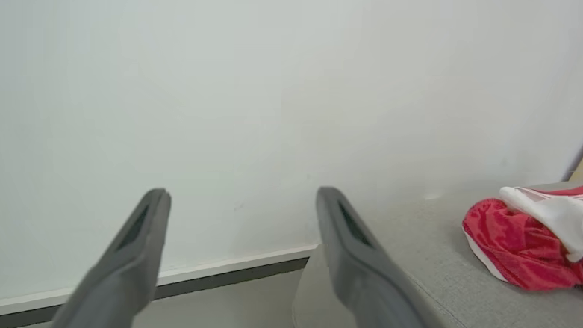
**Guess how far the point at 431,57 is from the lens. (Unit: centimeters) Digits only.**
83.6

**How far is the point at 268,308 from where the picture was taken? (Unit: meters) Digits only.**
0.803

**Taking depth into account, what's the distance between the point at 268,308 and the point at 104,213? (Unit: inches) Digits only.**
16.5

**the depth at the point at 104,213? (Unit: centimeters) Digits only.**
58.2

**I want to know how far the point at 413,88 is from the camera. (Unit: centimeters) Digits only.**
85.3

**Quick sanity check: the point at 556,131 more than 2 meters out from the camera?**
No

